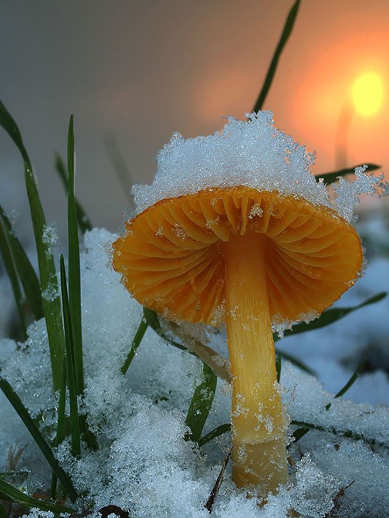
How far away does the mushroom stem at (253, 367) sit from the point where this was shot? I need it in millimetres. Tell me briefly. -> Around 89 millimeters.
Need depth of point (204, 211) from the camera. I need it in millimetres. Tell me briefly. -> That's 82 millimeters.
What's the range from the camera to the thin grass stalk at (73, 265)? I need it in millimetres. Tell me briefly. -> The camera is 93 millimeters from the thin grass stalk at (73, 265).
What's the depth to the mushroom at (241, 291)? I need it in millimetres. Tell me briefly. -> The depth is 92 millimeters.
